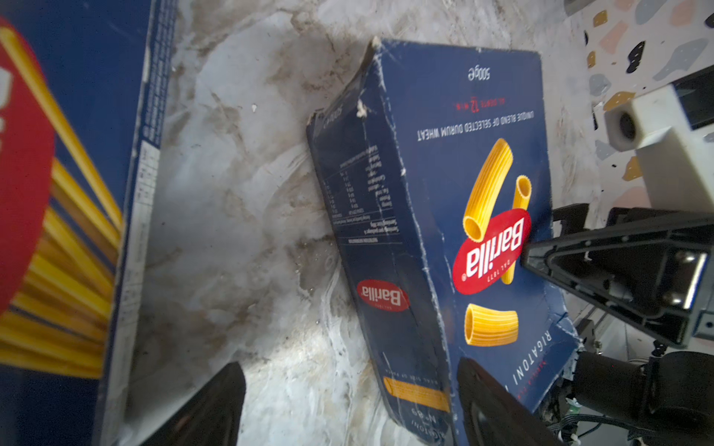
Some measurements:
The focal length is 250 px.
**Question:** Hey, is the slim spaghetti box @ (x=85, y=54) within 0.3 m of your fingertips right now? Yes or no?
**Answer:** yes

